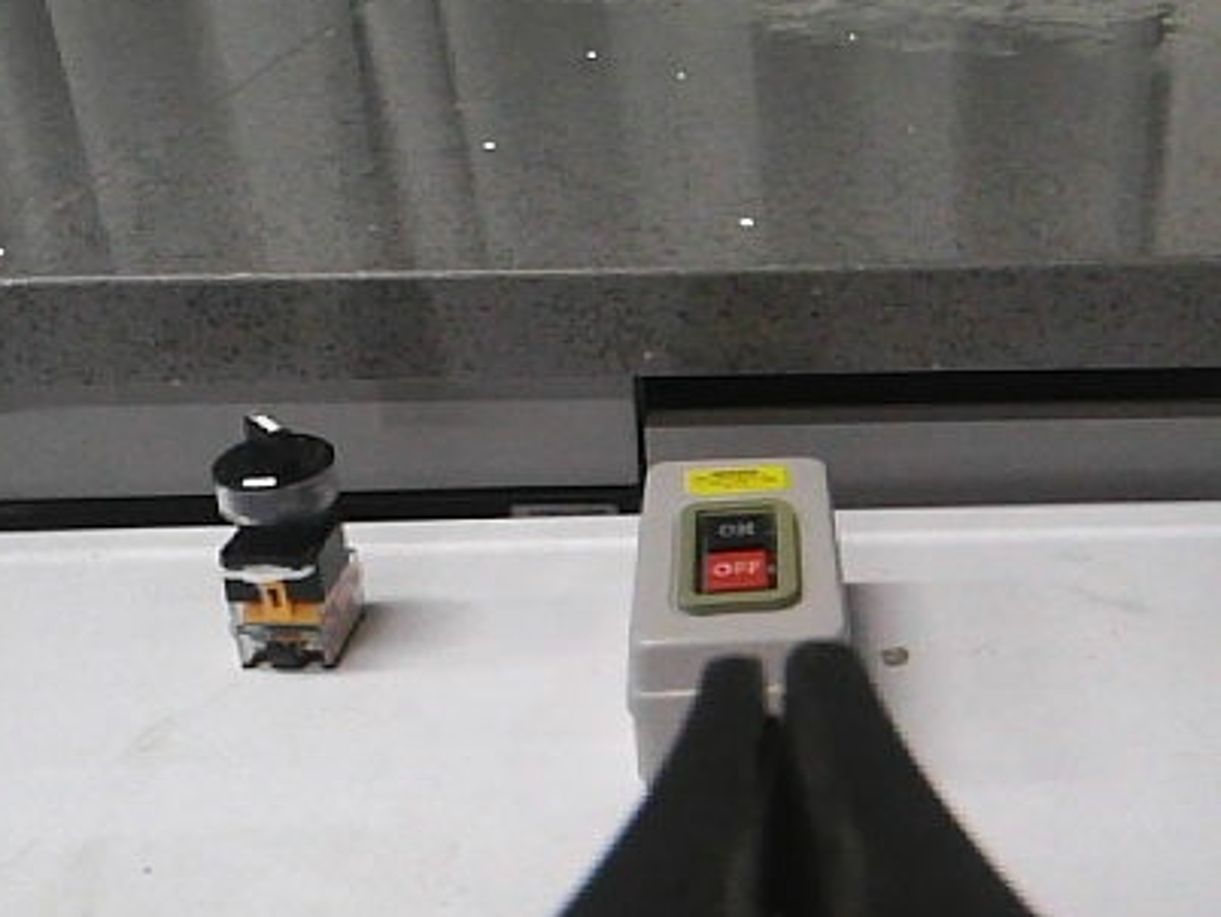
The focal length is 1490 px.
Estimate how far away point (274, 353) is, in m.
0.503
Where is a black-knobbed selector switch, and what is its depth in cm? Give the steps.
Location: (280, 545)
Endpoints: (274, 420), (301, 667)
Size in pixels = sqrt((301 - 274)**2 + (667 - 420)**2) = 248 px
Actual size ~ 7.7 cm
Distance from the camera = focal length * actual size / size in pixels = 1490 * 7.7 / 248 = 46.3 cm
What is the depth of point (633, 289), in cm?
49.5
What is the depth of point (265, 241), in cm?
52.9
